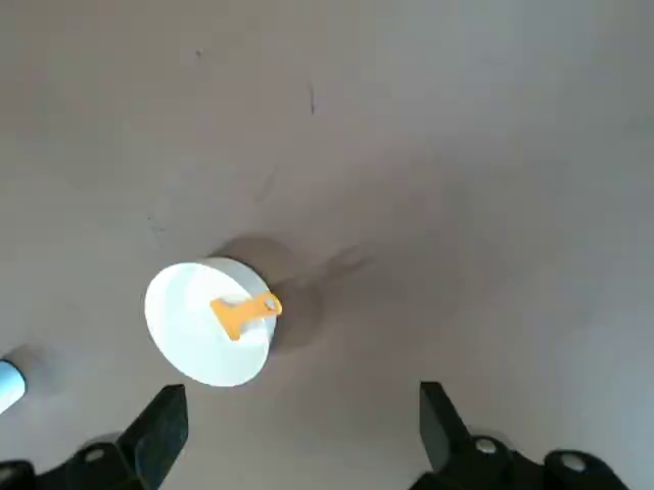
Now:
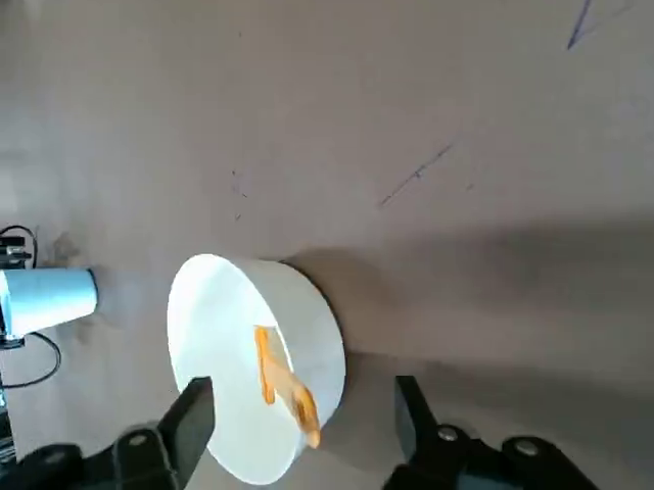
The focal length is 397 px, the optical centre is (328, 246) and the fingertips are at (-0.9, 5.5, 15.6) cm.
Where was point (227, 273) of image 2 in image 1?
[182, 275]
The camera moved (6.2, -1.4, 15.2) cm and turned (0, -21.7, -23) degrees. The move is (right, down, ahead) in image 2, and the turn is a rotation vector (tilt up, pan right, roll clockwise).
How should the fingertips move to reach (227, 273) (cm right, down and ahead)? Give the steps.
In image 1: (182, 275)
Lens distortion: small
Without the rotation = (182, 275) rotated by (0, 21.7, 23) degrees = (335, 246)
Disparity in x = 335 − 227 = 108 px
Pixels from centre = 335 − 328 = 7 px
Depth = (focal length × move right − pixels from centre × move ahead) / disparity = (397 × 6.2 − 7 × 15.2) / 108 = (2461.4 − 106.4) / 108 = 2355 / 108 = 21.8 cm
Right of the camera = (x − centre x) × depth / focal length = (227 − 328) × 21.8 / 397 = -5.5 cm
Down from the camera = (y − centre y) × depth / focal length = (273 − 246) × 21.8 / 397 = 1.5 cm
Offset = (right, down, depth) − fingertips = (-5.5, 1.5, 21.8) − (-0.9, 5.5, 15.6) = (-4.6, -4.0, 6.2) cm
Between the fingers? no
